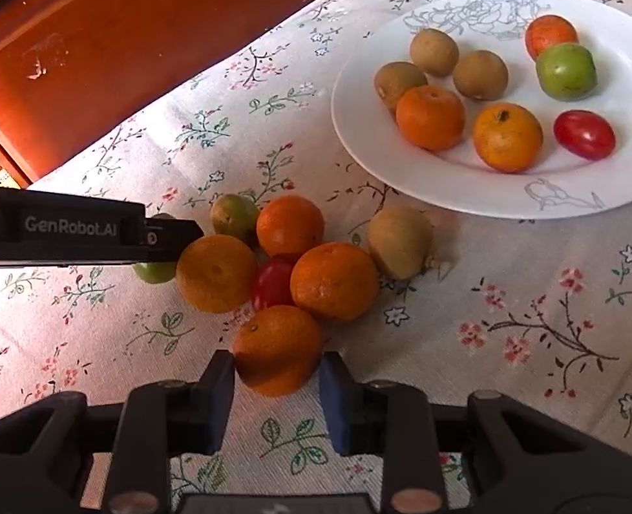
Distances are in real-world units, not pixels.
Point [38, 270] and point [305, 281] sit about 19.2 centimetres from each other.
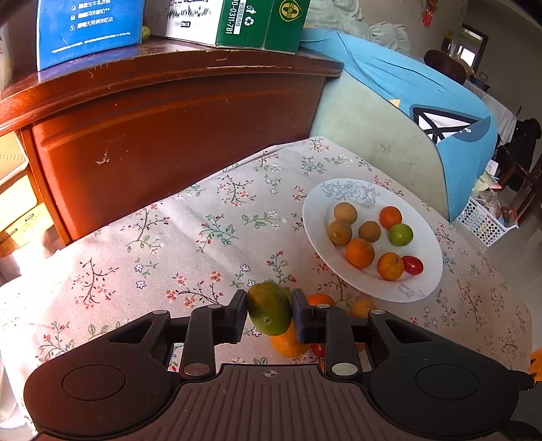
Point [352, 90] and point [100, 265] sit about 45.9 centimetres from each other.
